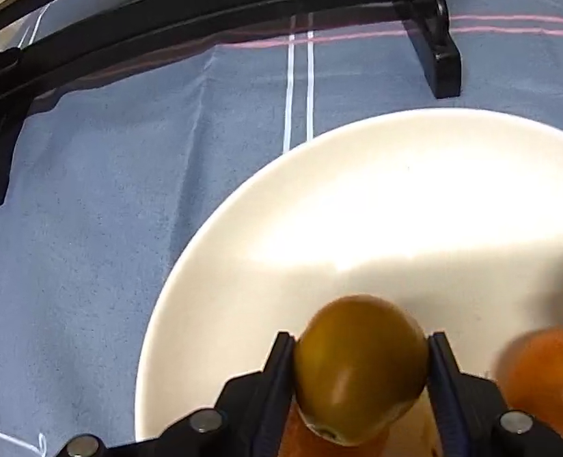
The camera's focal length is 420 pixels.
Query: The spot at pixel x=488, y=388 — depth, in centimeters? No need to be exact. Digits only.
Result: 8
Query: Where along the depth axis is the spot at pixel x=116, y=164, counting from the camera, in centimeters? No need to be exact. Digits only.
Result: 25
Query: Guess how far the spot at pixel x=507, y=1 is from the lens. Answer in centimeters. No need to be exact. Digits only.
Result: 24
Query: What's the depth to the spot at pixel x=274, y=355, in centimeters? No need to be exact. Digits only.
Result: 11
Query: How far does the camera sit from the spot at pixel x=148, y=179, in centimeters? No need to be exact. Digits only.
Result: 23
Query: Estimate how far from the lens the spot at pixel x=188, y=287 is. Answer in centimeters. No need to be exact. Digits only.
Result: 17
